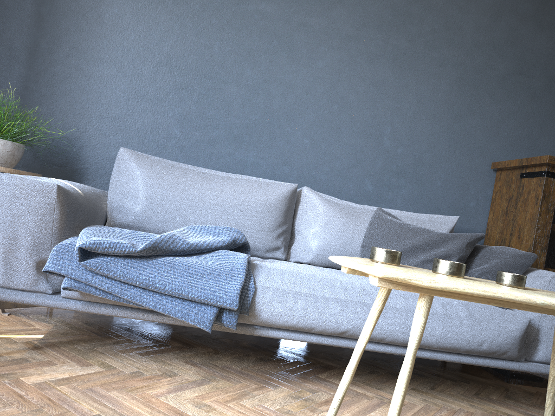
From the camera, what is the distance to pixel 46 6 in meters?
2.37

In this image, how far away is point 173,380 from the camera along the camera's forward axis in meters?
1.63

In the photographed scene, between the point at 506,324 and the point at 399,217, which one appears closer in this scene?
the point at 506,324

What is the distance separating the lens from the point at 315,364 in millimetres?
2141

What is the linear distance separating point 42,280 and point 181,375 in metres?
0.57

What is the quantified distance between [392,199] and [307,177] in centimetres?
52

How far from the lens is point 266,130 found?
8.52ft

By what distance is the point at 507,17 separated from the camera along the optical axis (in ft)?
9.38

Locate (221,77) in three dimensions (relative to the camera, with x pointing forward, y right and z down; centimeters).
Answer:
(254, -30, -73)

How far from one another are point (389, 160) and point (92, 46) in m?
1.69

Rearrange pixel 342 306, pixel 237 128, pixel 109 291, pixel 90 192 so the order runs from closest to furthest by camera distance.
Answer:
1. pixel 109 291
2. pixel 342 306
3. pixel 90 192
4. pixel 237 128

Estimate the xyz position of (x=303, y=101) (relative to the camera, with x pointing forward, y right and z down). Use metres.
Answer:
(2.63, 0.14, -0.63)

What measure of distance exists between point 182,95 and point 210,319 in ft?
4.60

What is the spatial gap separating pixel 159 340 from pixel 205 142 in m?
1.04

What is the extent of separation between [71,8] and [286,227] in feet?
5.01

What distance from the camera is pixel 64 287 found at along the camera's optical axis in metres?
1.47

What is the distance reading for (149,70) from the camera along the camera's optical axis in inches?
97.3

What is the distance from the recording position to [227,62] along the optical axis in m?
2.55

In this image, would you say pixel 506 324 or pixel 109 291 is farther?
pixel 506 324

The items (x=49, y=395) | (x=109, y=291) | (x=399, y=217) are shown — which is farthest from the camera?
(x=399, y=217)

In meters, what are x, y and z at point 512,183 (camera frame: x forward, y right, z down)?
(2.69, 1.32, -0.18)

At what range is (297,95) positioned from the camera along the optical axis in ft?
8.61

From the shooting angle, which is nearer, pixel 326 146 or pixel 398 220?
pixel 398 220
